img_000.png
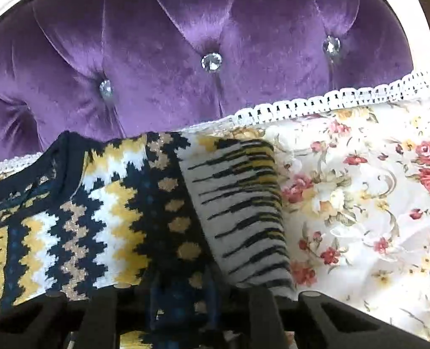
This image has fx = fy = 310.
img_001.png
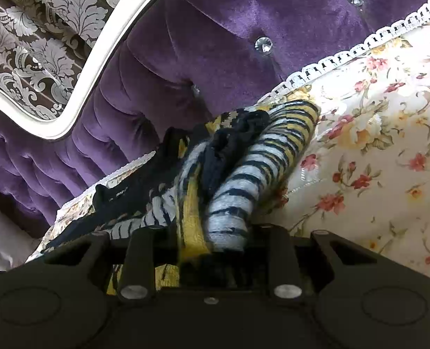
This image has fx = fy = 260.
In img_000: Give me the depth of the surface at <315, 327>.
7.0 cm
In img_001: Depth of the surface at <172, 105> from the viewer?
29.5 cm
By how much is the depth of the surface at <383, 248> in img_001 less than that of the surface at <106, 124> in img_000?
18.6 cm
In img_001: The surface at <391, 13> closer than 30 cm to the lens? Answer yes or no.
yes
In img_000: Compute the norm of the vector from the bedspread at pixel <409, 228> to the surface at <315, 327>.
12.1 cm
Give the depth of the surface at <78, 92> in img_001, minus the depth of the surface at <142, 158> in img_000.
18.4 cm
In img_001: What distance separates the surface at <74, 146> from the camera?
47.7 cm
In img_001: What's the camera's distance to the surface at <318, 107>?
17.5 cm
